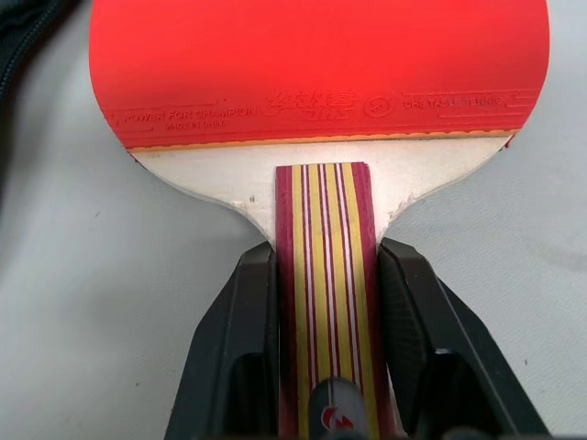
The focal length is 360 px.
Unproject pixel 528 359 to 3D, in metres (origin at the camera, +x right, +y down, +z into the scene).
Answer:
(0.067, 0.039, 0.101)

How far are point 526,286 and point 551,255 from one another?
0.015 m

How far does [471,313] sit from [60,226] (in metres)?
0.118

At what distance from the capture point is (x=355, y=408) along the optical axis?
0.069 m

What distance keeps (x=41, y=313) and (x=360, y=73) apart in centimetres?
11.8

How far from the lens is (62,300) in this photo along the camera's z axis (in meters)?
0.107

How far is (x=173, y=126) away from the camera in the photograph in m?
0.104

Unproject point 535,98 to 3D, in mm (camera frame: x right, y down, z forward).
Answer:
(72, -36, 105)

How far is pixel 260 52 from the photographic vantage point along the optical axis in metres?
0.106

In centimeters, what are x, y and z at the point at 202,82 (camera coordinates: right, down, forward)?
(-2.7, -4.1, 10.6)

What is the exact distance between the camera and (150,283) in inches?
4.24

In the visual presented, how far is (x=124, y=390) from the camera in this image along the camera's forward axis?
0.323 feet

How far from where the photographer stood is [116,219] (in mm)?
113

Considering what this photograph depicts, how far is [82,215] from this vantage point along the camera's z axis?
11.4 centimetres

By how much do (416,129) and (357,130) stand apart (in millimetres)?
17

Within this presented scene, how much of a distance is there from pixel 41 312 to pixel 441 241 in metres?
0.123

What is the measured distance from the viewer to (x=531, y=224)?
0.116m

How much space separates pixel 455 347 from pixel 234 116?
0.081 meters
